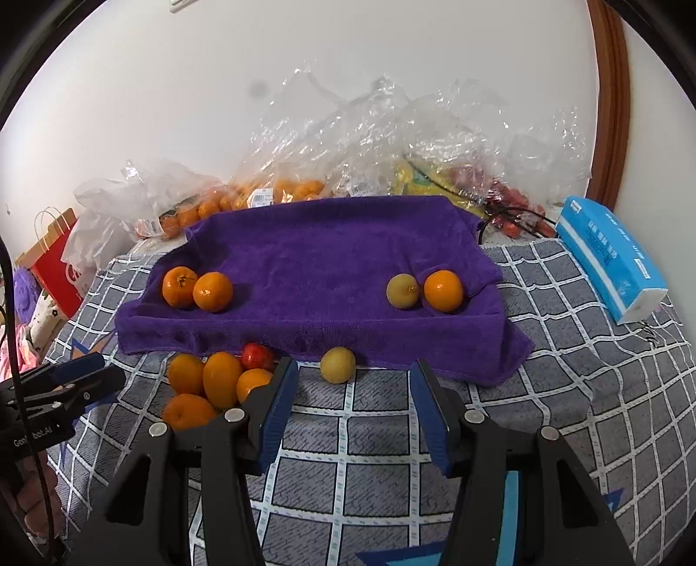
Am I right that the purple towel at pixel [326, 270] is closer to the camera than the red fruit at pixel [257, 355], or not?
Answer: no
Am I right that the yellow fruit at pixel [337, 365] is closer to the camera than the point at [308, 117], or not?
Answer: yes
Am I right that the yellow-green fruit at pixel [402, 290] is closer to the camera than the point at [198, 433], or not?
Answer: no
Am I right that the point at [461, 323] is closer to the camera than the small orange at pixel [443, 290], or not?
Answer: yes
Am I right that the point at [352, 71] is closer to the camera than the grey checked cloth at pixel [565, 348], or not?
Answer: no
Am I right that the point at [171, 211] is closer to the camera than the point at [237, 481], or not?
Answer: no
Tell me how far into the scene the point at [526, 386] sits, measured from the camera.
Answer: 0.152 m
